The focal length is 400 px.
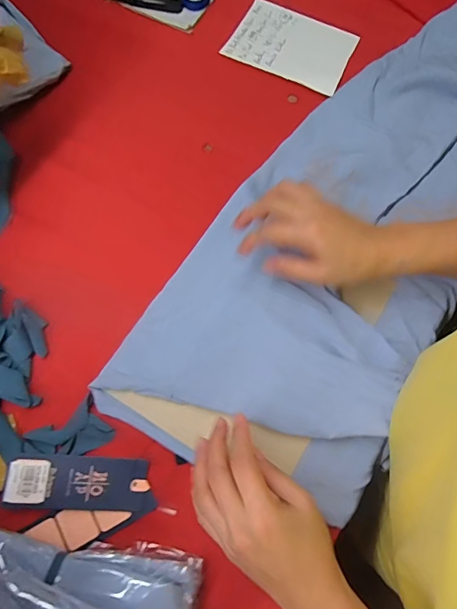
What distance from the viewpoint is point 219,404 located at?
0.373 metres

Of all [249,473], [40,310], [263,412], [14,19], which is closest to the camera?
[249,473]

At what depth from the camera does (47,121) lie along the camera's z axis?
48.6cm

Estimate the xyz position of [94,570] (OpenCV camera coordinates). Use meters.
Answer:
(-0.104, 0.210, 0.323)

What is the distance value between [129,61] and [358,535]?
0.748 meters

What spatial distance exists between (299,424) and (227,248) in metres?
0.186

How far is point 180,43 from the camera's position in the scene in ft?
1.667

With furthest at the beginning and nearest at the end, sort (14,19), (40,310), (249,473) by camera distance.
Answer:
(14,19), (40,310), (249,473)

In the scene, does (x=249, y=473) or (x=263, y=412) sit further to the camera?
(x=263, y=412)

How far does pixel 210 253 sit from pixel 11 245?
0.214 metres

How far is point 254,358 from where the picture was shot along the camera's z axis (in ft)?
1.257

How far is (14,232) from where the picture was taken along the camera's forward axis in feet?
1.481

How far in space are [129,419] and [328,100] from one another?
1.365 feet

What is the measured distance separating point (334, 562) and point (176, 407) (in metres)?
0.184

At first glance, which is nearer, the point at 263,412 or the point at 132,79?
the point at 263,412

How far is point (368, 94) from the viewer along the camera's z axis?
0.458m

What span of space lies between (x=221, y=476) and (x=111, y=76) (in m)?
0.475

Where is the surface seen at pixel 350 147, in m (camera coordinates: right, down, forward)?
(0.140, -0.179, 0.444)

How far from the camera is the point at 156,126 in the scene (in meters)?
0.479

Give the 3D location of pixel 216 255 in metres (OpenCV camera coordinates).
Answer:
(-0.010, -0.049, 0.406)

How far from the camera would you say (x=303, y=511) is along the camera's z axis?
0.286m

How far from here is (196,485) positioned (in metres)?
0.315

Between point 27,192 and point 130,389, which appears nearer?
point 130,389
